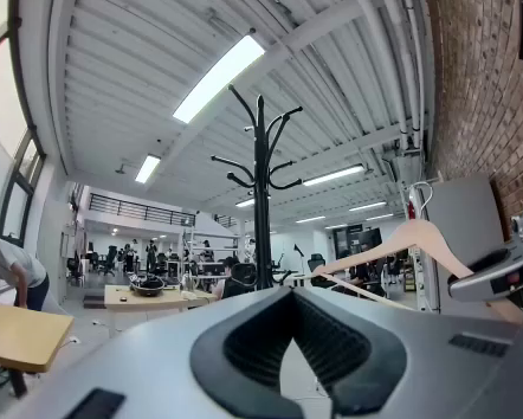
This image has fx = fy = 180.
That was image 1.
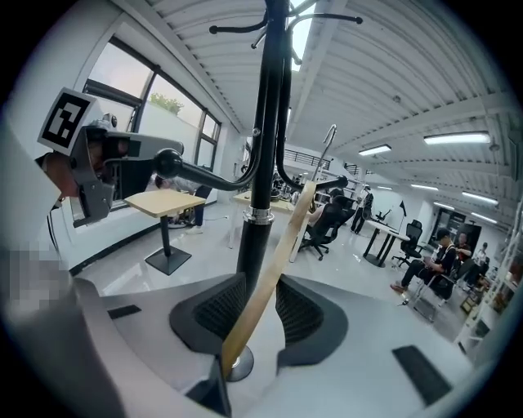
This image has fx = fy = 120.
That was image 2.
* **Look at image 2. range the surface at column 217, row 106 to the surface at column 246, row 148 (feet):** 5.7
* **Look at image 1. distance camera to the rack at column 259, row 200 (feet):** 2.0
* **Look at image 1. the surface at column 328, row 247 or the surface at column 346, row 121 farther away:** surface at column 328, row 247
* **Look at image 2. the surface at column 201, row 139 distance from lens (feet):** 8.9
